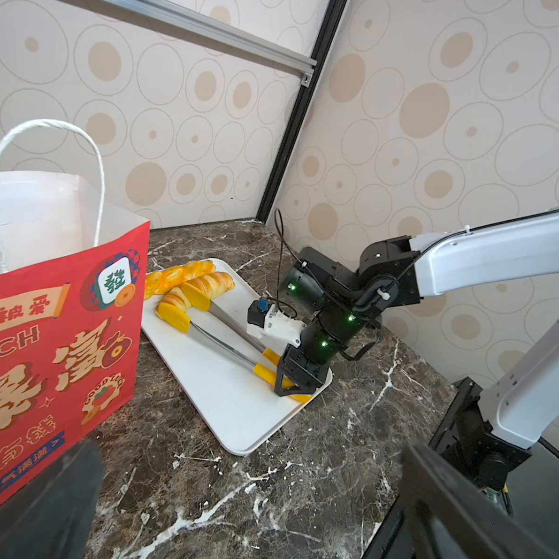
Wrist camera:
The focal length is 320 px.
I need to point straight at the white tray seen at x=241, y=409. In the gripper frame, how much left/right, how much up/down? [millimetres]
12 mm left and 305 mm down

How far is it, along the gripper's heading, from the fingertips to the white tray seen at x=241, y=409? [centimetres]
About 29.1 cm

